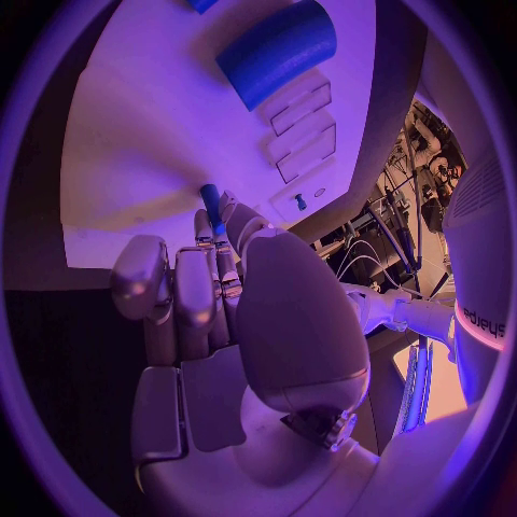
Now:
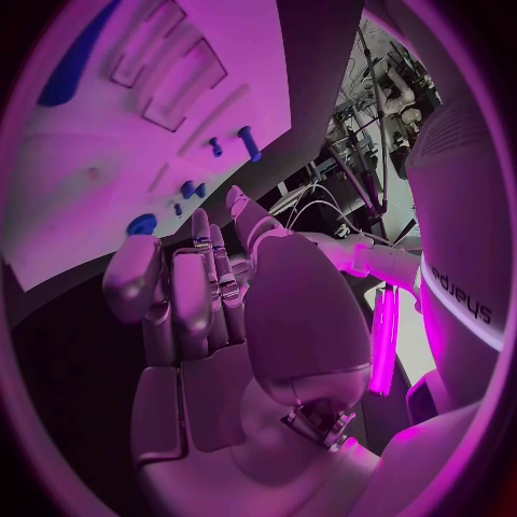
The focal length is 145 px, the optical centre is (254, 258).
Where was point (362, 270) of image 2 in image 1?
[400, 324]
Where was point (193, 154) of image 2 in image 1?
[278, 204]
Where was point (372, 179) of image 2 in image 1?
[408, 236]
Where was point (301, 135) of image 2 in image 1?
[351, 196]
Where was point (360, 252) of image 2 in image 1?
[399, 306]
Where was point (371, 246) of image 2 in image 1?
[409, 300]
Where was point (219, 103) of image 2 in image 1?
[312, 167]
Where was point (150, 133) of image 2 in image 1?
[259, 175]
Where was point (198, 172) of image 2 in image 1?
[274, 220]
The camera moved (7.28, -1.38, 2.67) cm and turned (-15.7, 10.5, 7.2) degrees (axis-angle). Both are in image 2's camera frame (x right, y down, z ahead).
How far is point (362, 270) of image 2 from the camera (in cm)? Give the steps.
Match in image 1: (400, 324)
Lens distortion: too large to triangulate
Estimated depth ≈ 39.5 cm
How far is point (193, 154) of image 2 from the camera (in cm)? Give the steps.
Match in image 1: (278, 204)
Lens distortion: too large to triangulate
Estimated depth ≈ 17.4 cm
